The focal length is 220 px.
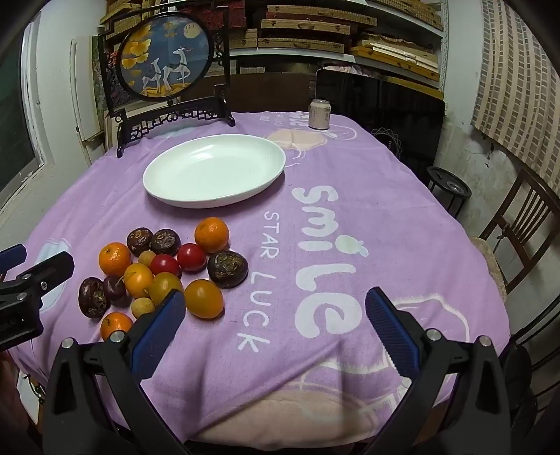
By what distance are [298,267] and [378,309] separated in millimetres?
140

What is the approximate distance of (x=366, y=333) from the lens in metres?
0.167

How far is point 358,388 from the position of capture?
0.127 m

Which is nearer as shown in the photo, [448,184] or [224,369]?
[224,369]

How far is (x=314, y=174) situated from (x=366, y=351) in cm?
30.4

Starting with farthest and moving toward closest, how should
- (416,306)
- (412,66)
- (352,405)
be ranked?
(412,66), (416,306), (352,405)

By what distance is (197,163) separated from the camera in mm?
397

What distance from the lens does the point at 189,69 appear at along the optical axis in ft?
1.587

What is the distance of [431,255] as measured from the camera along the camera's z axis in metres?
0.231

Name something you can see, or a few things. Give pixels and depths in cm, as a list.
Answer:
- drink can [319, 114]: 56.3 cm
- empty white oval plate [158, 175]: 34.4 cm

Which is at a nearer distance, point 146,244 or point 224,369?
point 224,369

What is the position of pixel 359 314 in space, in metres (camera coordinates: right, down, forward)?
(0.079, 0.082, 0.185)

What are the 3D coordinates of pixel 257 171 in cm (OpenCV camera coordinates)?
(-3.4, -10.0, 37.1)

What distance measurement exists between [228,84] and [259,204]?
0.522 meters

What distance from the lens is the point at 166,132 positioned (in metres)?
0.595

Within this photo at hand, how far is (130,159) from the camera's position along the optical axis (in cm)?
46.0

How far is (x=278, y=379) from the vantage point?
137 millimetres

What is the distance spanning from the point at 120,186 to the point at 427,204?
587 millimetres
